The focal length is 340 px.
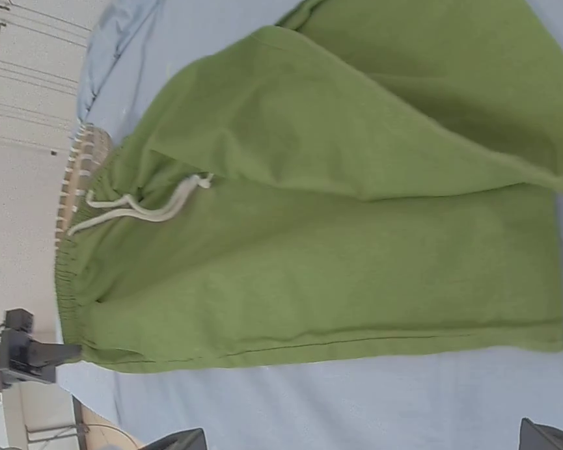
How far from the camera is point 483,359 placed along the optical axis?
0.12 metres

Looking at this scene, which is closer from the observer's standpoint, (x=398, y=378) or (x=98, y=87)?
(x=398, y=378)

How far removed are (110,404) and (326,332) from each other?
0.52m

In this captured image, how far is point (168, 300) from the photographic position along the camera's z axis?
269 mm

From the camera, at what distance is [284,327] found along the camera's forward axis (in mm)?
203

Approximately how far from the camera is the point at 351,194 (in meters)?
0.18

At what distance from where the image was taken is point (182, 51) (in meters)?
0.49

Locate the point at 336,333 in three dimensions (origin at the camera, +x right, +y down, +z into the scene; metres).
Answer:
(0.029, 0.060, 0.177)

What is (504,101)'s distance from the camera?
129mm

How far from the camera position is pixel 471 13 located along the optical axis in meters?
0.15

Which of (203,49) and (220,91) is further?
(203,49)

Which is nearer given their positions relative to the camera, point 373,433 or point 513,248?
point 513,248

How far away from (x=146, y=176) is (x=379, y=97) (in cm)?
25.5

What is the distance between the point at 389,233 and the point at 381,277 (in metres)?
0.02

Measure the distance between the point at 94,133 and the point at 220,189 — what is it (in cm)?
40.3

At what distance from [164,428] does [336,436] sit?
0.27m

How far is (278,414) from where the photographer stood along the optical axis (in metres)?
0.22

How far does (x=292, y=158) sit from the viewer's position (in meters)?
0.21

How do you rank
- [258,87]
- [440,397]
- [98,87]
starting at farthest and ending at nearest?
[98,87], [258,87], [440,397]

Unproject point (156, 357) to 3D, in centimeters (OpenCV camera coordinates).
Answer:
(-12.7, 12.6, 31.2)

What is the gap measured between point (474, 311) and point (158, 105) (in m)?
0.30

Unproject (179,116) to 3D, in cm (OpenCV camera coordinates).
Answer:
(-8.3, -8.7, 26.9)

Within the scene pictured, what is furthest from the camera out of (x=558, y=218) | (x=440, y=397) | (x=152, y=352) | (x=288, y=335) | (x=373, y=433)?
(x=152, y=352)
